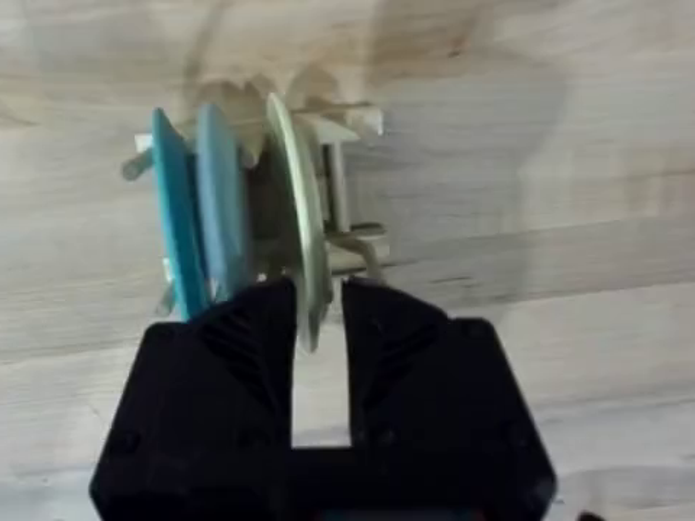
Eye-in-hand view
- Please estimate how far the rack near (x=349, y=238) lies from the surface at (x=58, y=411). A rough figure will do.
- 22 cm
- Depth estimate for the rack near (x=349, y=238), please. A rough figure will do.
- 30 cm
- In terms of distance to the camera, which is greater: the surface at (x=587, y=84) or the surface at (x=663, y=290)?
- The surface at (x=663, y=290)
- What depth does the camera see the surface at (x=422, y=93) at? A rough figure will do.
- 29 cm
